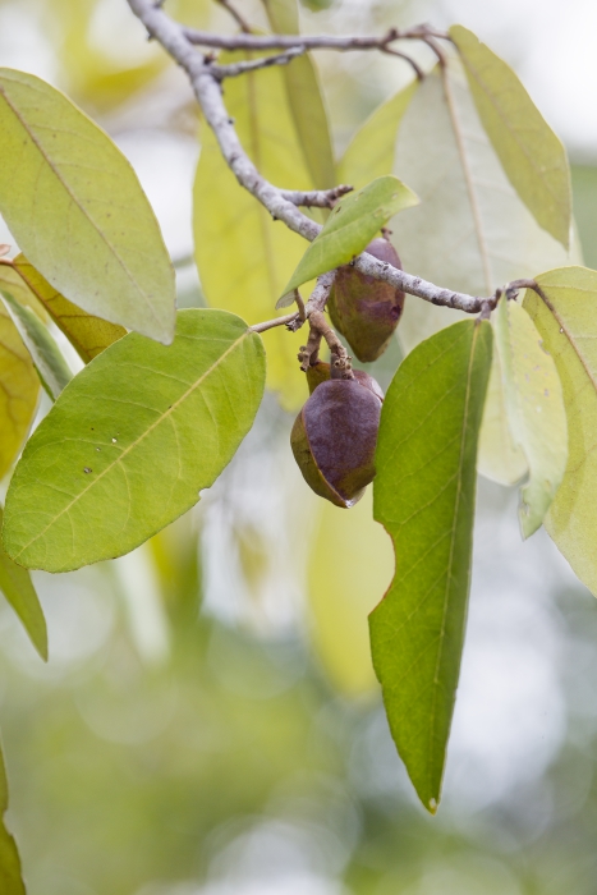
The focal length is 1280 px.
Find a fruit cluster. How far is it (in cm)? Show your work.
Location: (347, 390)
Endpoints: (326, 498), (377, 239)
Span in pixels = √((377 − 326)² + (498 − 239)²) = 264 px
Real span ≈ 5.3 cm
Distance from the camera = focal length × real span / span in pixels = 1280 × 5.3 / 264 = 25.7 cm
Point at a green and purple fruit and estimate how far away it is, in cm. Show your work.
Location: (338, 440)
Endpoints: (334, 503), (341, 380)
Span in pixels = √((341 − 334)² + (503 − 380)²) = 123 px
Real span ≈ 2.5 cm
Distance from the camera = focal length × real span / span in pixels = 1280 × 2.5 / 123 = 26.0 cm
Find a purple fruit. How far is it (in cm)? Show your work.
Location: (367, 304)
Endpoints: (361, 361), (373, 239)
Span in pixels = √((373 − 361)² + (361 − 239)²) = 123 px
Real span ≈ 2.7 cm
Distance from the camera = focal length × real span / span in pixels = 1280 × 2.7 / 123 = 28.1 cm
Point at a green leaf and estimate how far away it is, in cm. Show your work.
Location: (427, 540)
Endpoints: (419, 797), (446, 329)
Span in pixels = √((446 − 419)² + (797 − 329)²) = 469 px
Real span ≈ 8.9 cm
Distance from the camera = focal length × real span / span in pixels = 1280 × 8.9 / 469 = 24.3 cm
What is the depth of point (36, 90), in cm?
26.5
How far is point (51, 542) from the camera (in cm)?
24.8
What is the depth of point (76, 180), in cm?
25.9
